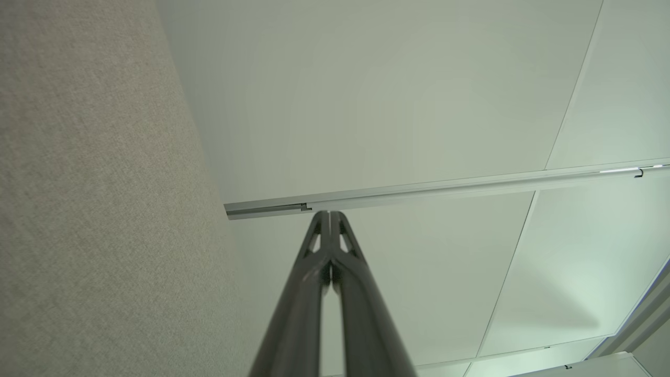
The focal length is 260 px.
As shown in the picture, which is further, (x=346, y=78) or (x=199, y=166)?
(x=346, y=78)

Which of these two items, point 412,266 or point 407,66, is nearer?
point 407,66

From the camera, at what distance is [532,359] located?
1422 mm

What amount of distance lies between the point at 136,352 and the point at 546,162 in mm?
1023

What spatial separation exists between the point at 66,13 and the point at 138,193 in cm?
13.7

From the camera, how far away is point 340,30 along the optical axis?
55.8 cm

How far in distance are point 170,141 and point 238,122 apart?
14.99 inches

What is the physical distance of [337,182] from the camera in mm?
750

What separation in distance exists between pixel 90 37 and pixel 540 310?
1.692 m

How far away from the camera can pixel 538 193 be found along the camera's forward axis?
0.839m

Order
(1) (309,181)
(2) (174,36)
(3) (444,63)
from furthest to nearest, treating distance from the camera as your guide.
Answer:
(1) (309,181), (3) (444,63), (2) (174,36)

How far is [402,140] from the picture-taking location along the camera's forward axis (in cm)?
70.1

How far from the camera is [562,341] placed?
1.366 meters

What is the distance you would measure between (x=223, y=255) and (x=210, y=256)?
44 mm

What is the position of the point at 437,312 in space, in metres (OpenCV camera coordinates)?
(0.451, 0.496, 1.104)

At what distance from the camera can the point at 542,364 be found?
1.440 metres

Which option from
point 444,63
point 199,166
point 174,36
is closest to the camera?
point 199,166

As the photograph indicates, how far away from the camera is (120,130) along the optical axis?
206 millimetres

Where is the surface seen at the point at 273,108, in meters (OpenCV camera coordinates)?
(-0.149, -0.222, 0.629)

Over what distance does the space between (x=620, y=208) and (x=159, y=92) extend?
1.423 m

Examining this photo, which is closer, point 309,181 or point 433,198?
point 309,181

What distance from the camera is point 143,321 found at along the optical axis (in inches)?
8.01

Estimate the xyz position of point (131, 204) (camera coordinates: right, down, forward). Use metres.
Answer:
(-0.167, 0.005, 0.207)
